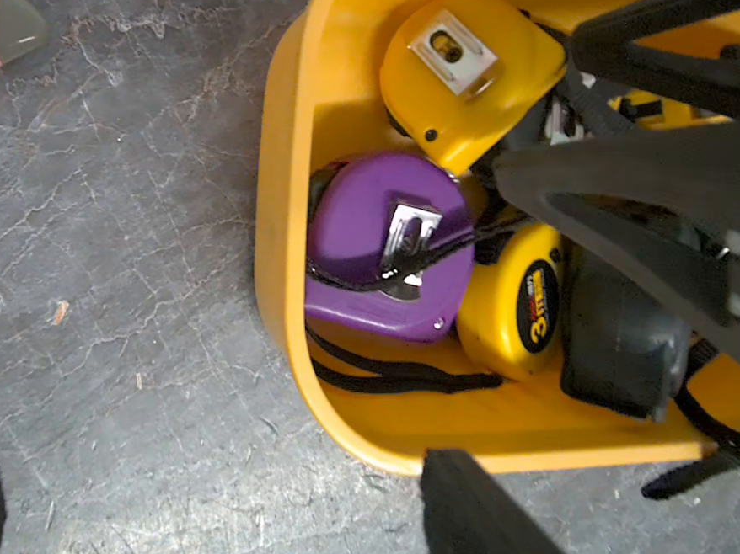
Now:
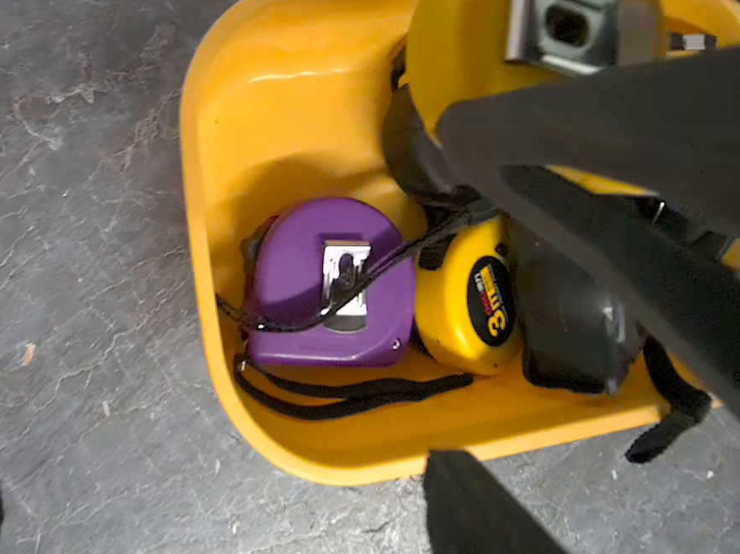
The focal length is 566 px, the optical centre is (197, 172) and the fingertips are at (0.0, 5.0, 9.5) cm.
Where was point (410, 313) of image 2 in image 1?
[458, 300]
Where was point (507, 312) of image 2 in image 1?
[550, 321]
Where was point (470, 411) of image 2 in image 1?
[503, 416]
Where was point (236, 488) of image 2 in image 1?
[264, 478]
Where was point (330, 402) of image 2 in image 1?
[366, 375]
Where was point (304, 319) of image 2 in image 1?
[361, 279]
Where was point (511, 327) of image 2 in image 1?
[550, 336]
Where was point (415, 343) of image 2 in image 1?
[452, 334]
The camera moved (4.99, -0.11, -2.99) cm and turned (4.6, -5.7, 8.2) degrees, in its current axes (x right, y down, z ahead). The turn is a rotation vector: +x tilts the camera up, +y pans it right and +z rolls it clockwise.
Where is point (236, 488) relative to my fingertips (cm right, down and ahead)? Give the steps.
Same point in image 1: (264, 478)
Lens distortion: small
Corrected for the turn = (264, 478) rotated by (-4.6, 5.7, -8.2) degrees = (376, 529)
Parallax in x = 376 - 236 = 140 px
Pixels from centre = 376 - 197 = 179 px
Depth = (focal length * move right - pixels from centre * move ahead) / parallax = (566 * 4.99 - 179 * (-2.99)) / 140 = (2824.34 - (-535.21)) / 140 = 3359.55 / 140 = 24.0 cm
Right of the camera ~ 1.6 cm
Down from the camera ~ 12.6 cm
Offset = (right, down, depth) - fingertips = (1.6, 12.6, 24.0) - (0.0, 5.0, 9.5) = (1.6, 7.6, 14.5) cm
Between the fingers? no
